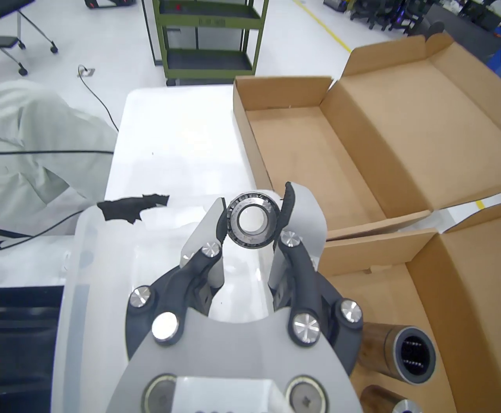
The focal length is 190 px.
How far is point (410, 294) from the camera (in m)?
0.23
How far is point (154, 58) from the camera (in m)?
1.40
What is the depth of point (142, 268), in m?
0.24
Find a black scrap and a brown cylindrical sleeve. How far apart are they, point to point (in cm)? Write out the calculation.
Black scrap: pixel (134, 208), depth ≈ 17.9 cm
Brown cylindrical sleeve: pixel (408, 354), depth ≈ 16.0 cm
Offset across the image ≈ 30.2 cm
Depth offset = 17.9 - 16.0 = 1.9 cm
Total distance = sqrt(offset across the image^2 + depth offset^2) = sqrt(30.2^2 + 1.9^2) = 30.3 cm
